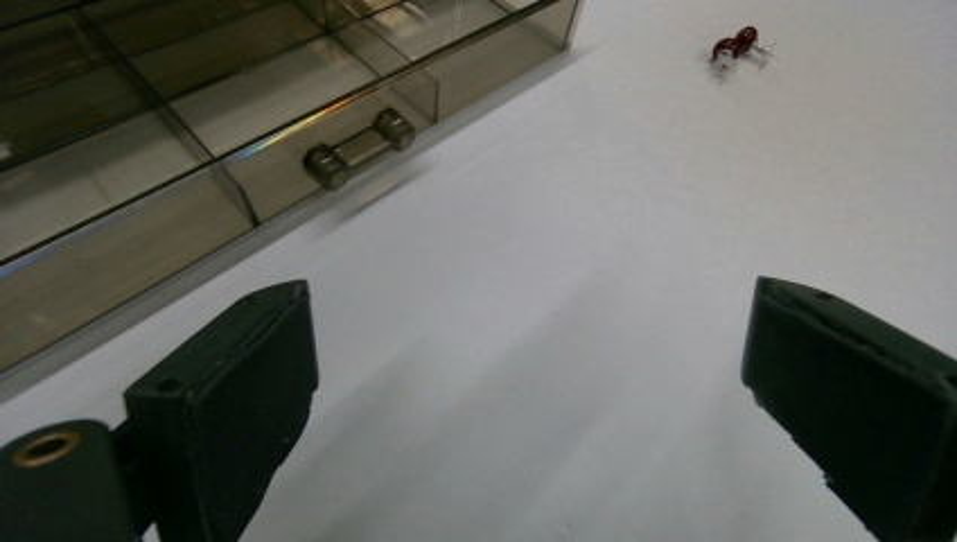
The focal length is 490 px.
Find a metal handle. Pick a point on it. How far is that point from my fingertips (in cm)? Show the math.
Where the fingertips would meet: at (520, 303), depth ≈ 11.4 cm
Metal handle: at (330, 161), depth ≈ 14.1 cm
Forward = object depth - fingertip depth = 14.1 - 11.4 = 2.7 cm
Right of the fingertips ≈ -5.2 cm
Down from the fingertips ≈ -3.9 cm
Total distance = √(forward² + right² + down²) = √(2.7² + (-5.2)² + (-3.9)²) = 7.0 cm
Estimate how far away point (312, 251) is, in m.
0.147
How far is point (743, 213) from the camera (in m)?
0.171
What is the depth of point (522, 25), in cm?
17.4
